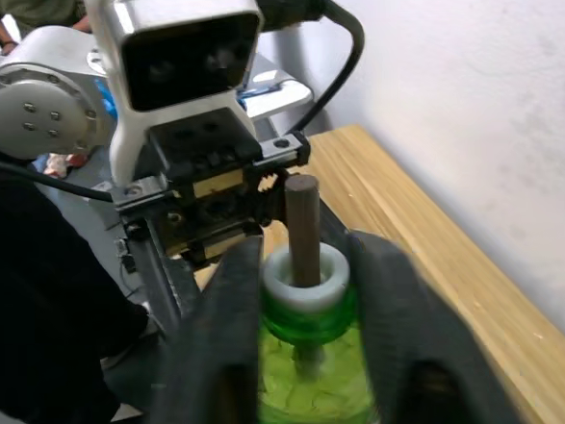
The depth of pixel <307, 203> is 7.5 cm.
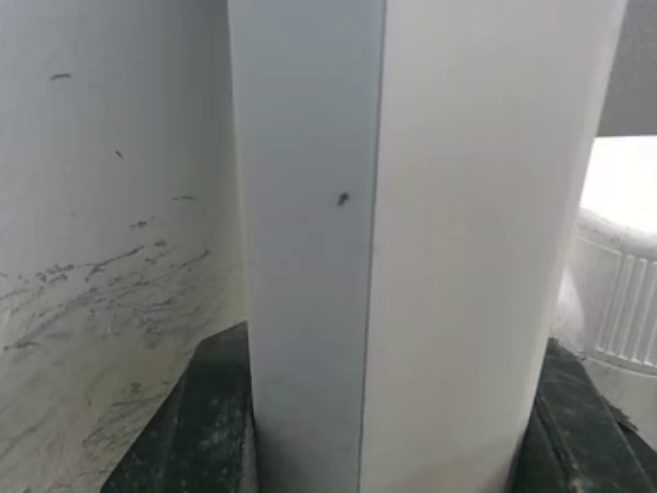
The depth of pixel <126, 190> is 9.5 cm.
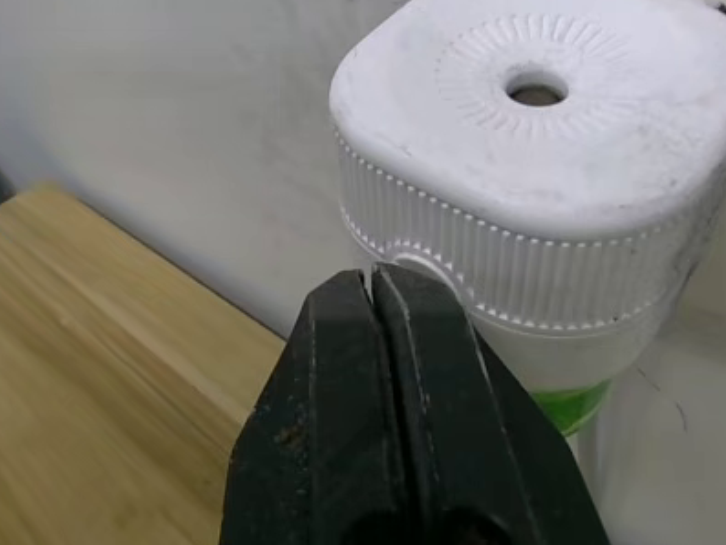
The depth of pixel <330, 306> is 8.5 cm.
